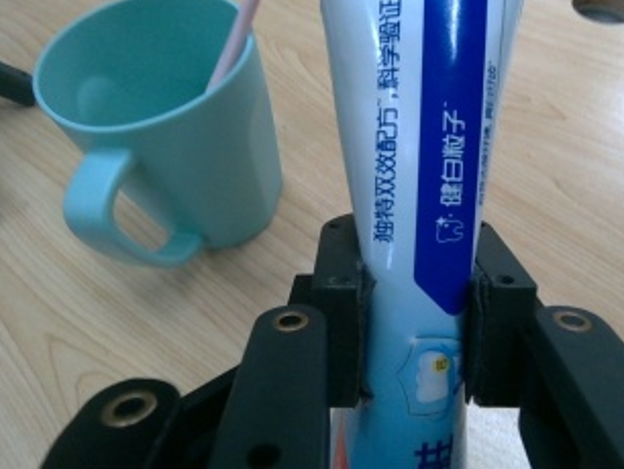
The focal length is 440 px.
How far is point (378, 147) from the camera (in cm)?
7.7
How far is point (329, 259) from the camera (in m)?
0.084
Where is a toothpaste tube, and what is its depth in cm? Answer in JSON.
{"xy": [423, 164], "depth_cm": 7.6}
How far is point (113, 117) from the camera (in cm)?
21.1
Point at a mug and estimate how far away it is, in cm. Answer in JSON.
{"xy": [168, 123], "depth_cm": 15.4}
